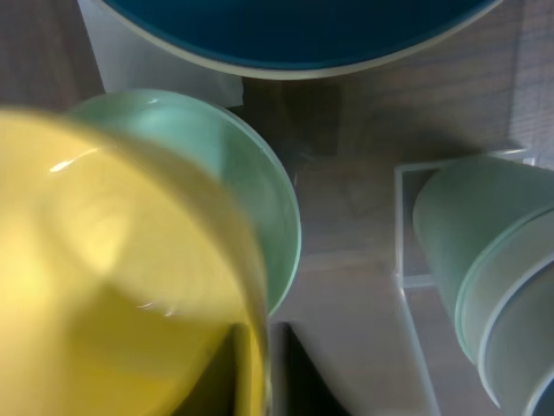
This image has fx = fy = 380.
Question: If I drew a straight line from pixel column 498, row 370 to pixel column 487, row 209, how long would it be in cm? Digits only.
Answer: 5.9

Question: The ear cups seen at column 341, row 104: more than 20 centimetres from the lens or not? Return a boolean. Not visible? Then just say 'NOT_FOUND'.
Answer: NOT_FOUND

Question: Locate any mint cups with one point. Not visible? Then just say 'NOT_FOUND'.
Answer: column 518, row 266

